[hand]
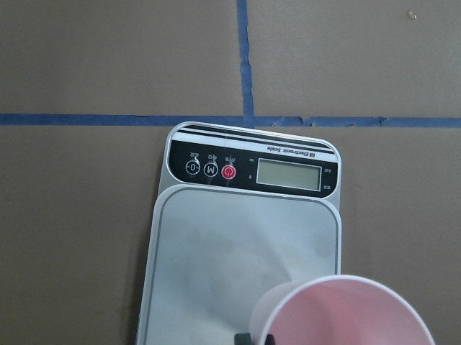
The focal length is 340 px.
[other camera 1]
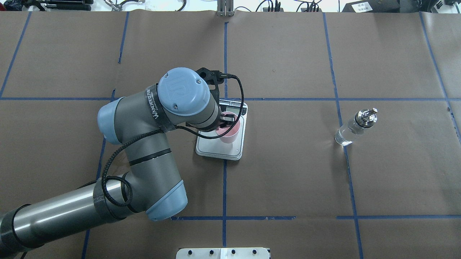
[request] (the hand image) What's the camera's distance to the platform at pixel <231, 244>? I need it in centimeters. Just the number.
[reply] 25.4
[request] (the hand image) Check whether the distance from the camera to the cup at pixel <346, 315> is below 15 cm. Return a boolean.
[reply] false
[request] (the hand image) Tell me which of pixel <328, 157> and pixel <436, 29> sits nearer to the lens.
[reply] pixel <328, 157>
